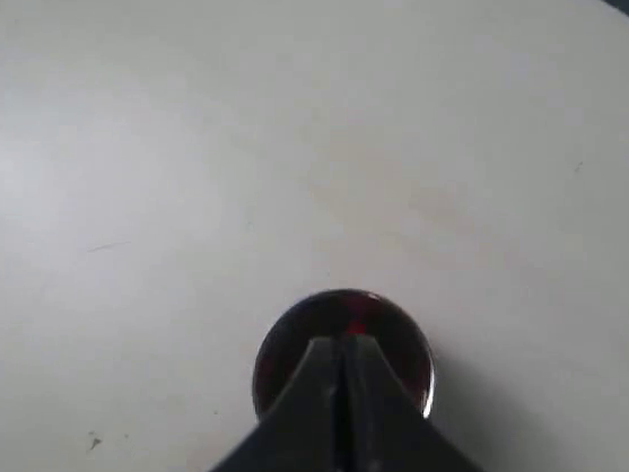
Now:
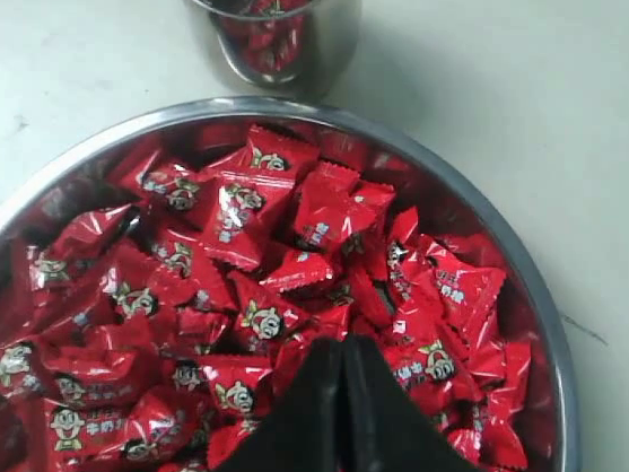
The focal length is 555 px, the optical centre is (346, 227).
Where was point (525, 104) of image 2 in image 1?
[590, 465]
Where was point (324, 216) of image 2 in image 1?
out of view
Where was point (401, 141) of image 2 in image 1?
out of view
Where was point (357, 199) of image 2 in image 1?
out of view
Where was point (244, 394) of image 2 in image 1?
out of view
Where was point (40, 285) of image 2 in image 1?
out of view
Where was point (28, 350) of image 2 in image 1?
out of view
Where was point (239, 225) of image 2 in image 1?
out of view
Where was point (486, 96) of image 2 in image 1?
[550, 451]
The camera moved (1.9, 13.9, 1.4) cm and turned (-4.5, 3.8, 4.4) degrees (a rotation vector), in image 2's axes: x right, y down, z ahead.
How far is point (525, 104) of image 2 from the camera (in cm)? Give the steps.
Same point in image 1: (590, 465)
Lens distortion: small
Without the rotation = (590, 465) rotated by (4.5, -3.8, -4.4) degrees = (556, 393)
Parallax in y = 393 - 104 = 289 px
Pixels from centre = 393 - 227 = 166 px
Depth = (focal length * move down - pixels from centre * move ahead) / parallax = (555 * 13.9 - 166 * 1.4) / 289 = (7714.5 - 232.4) / 289 = 7482.1 / 289 = 25.9 cm
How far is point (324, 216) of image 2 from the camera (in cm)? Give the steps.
Same point in image 1: out of view, so can't triangulate
Estimated depth ~ 21.3 cm
